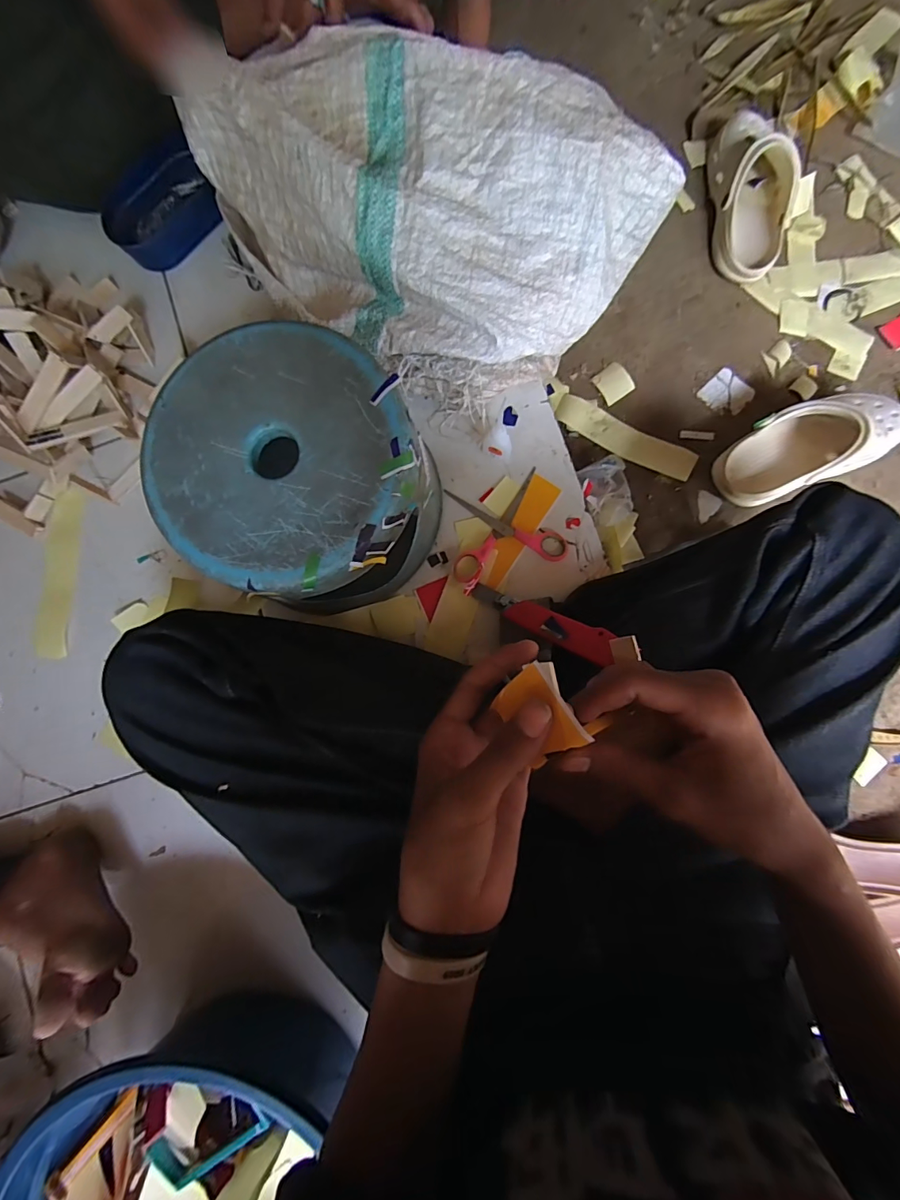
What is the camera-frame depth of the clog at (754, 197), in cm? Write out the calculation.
Edges: (747, 109), (747, 285)
Physical size across the line of sight: about 24.7 cm
Size in the image = 285 - 109 = 176 px
Focal length: about 450 px
Depth = focal length * physical size / size in the image = 450 * 24.7 / 176 = 63.2 cm
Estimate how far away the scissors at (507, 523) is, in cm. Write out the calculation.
Edges: (444, 492), (558, 492)
Physical size across the line of sight: about 13.1 cm
Size in the image = 558 - 444 = 114 px
Depth = focal length * physical size / size in the image = 450 * 13.1 / 114 = 51.7 cm
